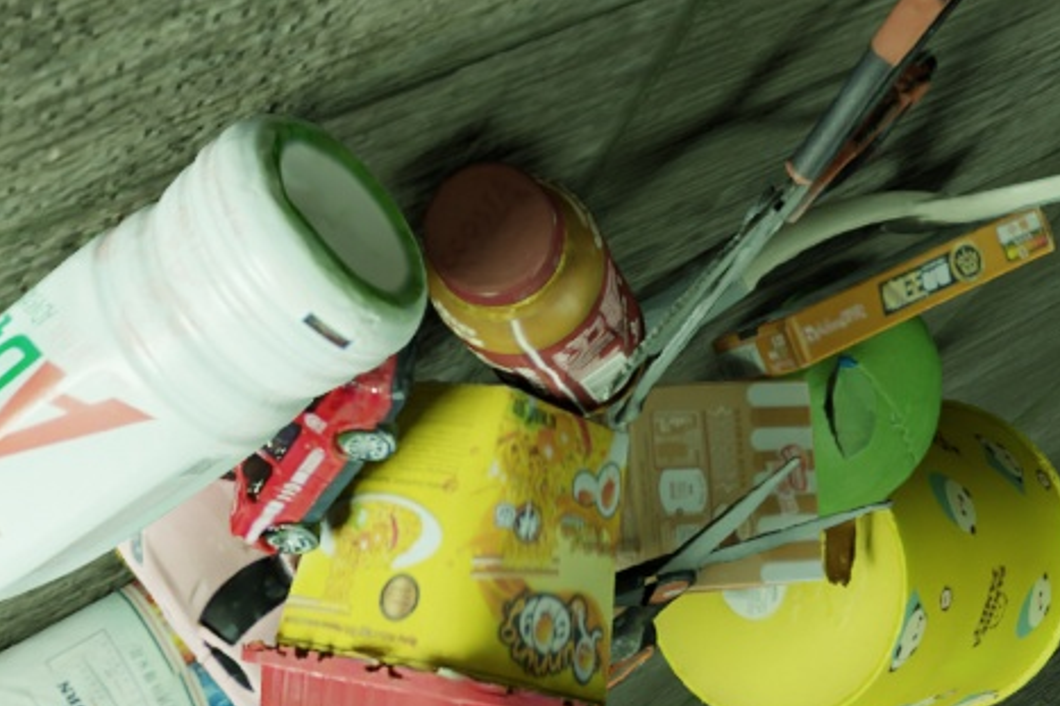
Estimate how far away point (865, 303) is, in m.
0.963
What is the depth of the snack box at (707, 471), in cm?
96.1
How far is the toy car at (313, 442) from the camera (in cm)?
67.9
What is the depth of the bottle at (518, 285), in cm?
68.9
